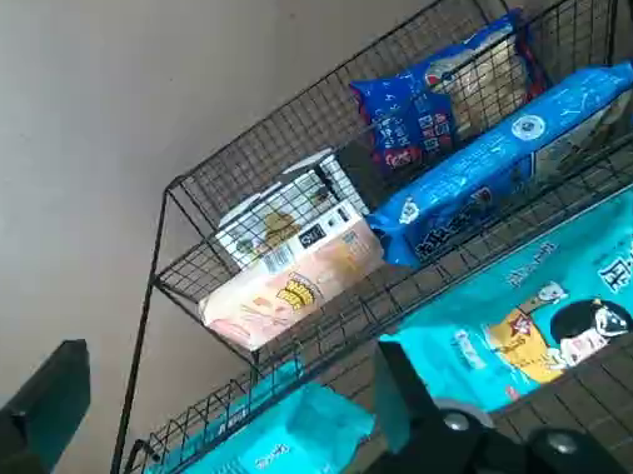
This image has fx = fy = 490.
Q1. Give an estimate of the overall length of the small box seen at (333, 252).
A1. 15.0 centimetres

